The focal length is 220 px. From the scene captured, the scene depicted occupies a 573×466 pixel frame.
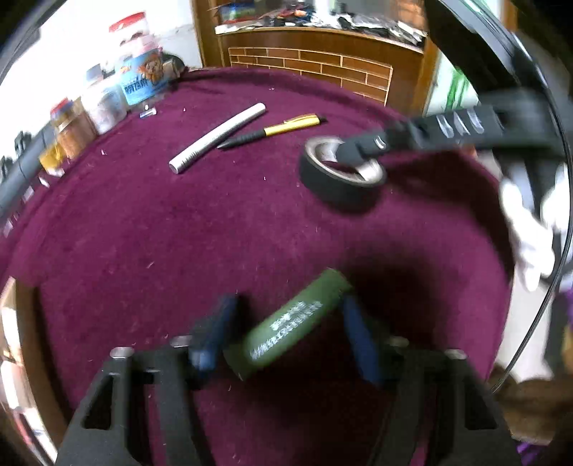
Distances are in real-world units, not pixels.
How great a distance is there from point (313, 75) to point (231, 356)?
1.017 meters

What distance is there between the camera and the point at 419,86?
53.5cm

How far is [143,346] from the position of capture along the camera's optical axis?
0.379 feet

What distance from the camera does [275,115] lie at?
0.836ft

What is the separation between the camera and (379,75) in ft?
1.958

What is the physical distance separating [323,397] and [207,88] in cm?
47.1

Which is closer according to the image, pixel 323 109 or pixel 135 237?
pixel 135 237

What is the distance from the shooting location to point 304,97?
284 millimetres

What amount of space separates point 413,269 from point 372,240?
0.128 ft

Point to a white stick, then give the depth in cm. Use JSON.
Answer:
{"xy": [218, 138], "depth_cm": 21.2}

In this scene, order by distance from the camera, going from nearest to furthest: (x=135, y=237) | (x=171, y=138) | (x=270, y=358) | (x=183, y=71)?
(x=270, y=358), (x=135, y=237), (x=171, y=138), (x=183, y=71)

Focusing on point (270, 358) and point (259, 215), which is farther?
point (259, 215)

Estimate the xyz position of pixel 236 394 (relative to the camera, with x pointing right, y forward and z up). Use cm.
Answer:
(-3.0, 10.4, -8.9)

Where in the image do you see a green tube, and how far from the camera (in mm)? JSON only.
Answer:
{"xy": [290, 326], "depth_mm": 108}

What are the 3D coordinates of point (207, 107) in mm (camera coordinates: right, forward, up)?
(-128, 287, 215)

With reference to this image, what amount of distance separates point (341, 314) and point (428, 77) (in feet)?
2.804

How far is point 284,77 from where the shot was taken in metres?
0.291

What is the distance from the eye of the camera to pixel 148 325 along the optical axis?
0.406ft

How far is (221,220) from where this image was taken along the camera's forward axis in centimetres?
16.8
